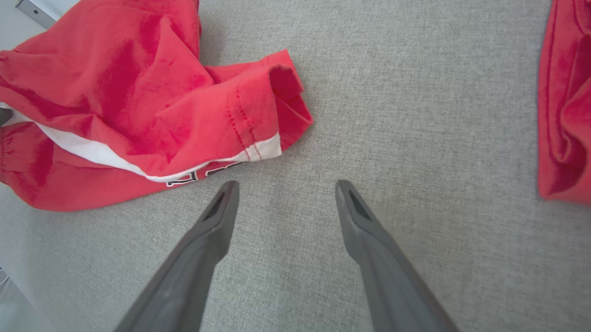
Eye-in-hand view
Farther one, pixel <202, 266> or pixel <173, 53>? pixel <173, 53>
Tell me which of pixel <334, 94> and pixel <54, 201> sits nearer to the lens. pixel <334, 94>
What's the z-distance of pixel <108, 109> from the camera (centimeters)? 17.7cm
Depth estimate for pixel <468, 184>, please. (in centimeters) 10.6cm
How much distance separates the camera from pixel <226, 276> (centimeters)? 13.3cm
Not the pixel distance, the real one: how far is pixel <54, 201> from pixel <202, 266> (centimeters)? 21.4cm
